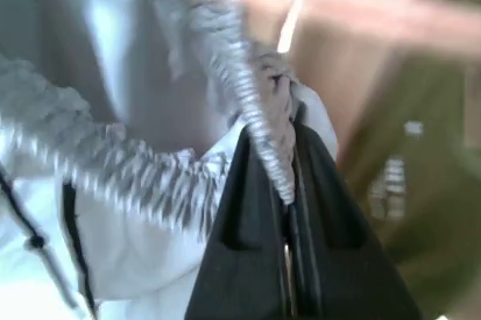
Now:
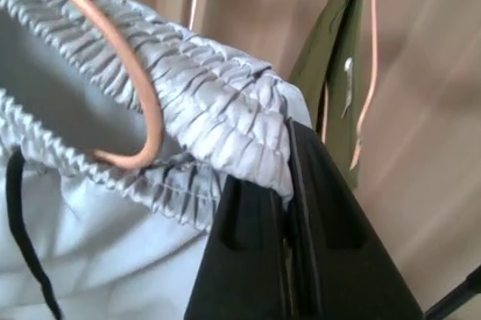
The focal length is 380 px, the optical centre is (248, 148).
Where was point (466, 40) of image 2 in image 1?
out of view
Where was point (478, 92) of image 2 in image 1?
out of view
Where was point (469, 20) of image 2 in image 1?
out of view
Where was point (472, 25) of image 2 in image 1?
out of view
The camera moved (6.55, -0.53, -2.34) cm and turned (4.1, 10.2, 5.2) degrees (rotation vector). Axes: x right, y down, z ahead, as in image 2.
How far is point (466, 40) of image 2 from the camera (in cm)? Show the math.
Match in image 1: out of view, so can't triangulate
Depth ≈ 57.7 cm
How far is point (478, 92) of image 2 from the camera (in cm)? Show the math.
Match in image 1: out of view, so can't triangulate
Depth ≈ 62.9 cm
